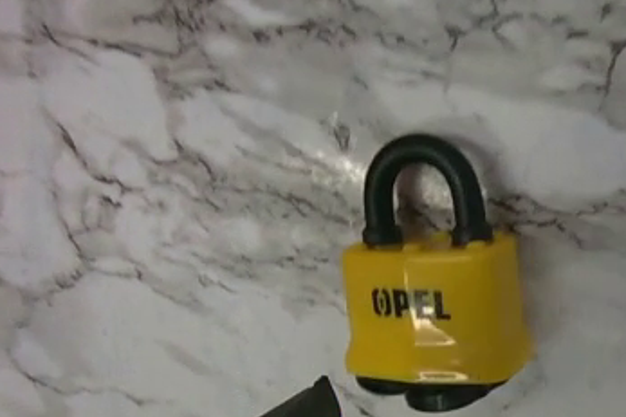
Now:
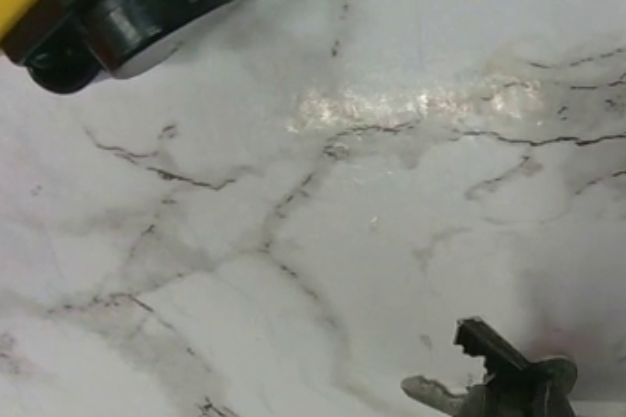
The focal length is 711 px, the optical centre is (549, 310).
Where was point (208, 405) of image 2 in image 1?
out of view
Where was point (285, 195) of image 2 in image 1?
out of view
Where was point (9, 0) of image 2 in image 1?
[394, 375]
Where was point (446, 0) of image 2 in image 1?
[578, 414]
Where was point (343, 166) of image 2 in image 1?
out of view
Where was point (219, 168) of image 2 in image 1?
out of view
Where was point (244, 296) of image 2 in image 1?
out of view
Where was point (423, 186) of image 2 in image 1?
out of view
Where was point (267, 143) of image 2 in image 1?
out of view
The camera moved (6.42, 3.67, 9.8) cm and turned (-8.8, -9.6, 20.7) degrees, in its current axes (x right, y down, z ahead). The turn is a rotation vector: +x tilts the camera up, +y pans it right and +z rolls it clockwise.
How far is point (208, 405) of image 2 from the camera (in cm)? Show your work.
Same point in image 1: out of view, so can't triangulate
Depth ≈ 18.0 cm
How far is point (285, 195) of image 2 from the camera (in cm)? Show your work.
Same point in image 1: out of view, so can't triangulate
Depth ≈ 13.8 cm
